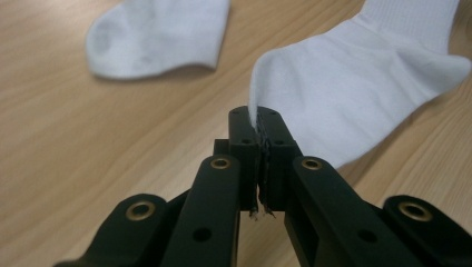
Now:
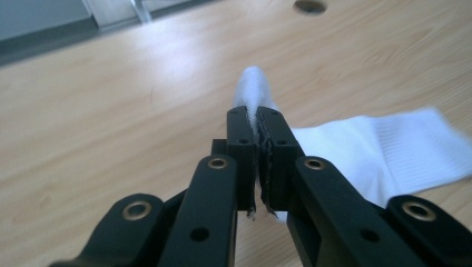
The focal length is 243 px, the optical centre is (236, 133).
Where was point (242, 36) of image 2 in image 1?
out of view
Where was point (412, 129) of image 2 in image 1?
out of view
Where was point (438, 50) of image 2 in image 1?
out of view
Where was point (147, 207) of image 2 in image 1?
on the gripper
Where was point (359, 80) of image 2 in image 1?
out of view
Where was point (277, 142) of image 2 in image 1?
on the gripper
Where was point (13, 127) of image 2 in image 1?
out of view
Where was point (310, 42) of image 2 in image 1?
out of view
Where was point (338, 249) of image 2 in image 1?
on the gripper
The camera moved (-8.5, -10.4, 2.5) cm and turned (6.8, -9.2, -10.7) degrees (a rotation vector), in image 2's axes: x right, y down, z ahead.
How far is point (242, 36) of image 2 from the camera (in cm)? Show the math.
Same point in image 1: out of view, so can't triangulate
Depth ≈ 31.7 cm
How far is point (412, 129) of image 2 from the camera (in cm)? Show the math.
Same point in image 1: out of view, so can't triangulate
Depth ≈ 22.5 cm
